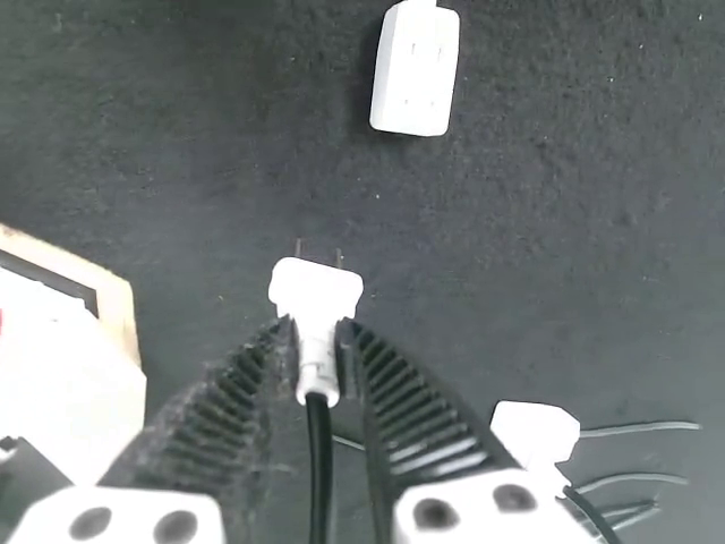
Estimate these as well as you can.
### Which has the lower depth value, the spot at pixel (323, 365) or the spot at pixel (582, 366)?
the spot at pixel (323, 365)

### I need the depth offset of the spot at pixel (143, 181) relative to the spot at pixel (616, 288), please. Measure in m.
-0.11 m

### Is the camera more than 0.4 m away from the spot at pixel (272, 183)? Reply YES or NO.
NO

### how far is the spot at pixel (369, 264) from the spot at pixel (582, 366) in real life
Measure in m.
0.16 m

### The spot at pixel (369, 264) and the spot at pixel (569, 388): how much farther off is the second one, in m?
0.07 m

